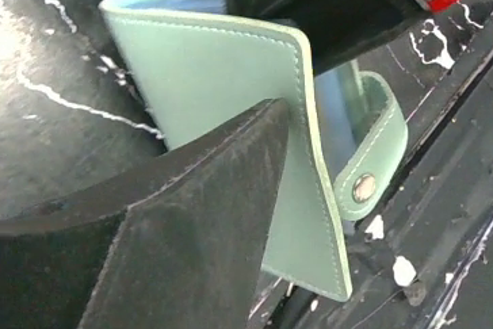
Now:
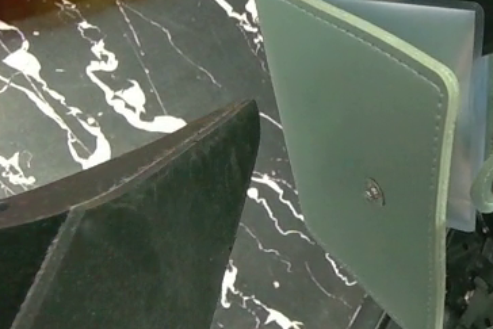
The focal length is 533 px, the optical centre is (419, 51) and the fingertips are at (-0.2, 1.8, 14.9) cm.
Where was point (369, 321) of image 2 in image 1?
[436, 104]
